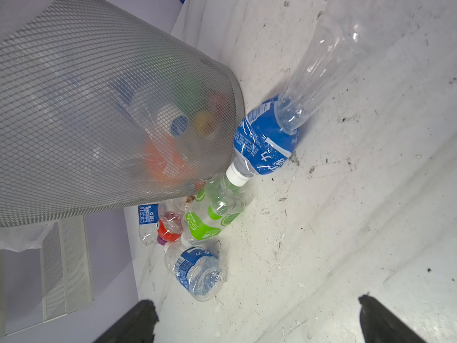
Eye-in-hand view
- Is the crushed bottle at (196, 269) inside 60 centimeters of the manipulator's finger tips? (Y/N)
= Y
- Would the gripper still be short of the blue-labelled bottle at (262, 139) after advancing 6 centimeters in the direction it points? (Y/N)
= Y
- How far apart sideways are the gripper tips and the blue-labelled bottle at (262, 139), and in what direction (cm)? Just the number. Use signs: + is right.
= 1.2
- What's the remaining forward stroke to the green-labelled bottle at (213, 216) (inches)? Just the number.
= 7.3
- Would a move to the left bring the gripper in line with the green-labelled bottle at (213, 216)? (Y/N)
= Y
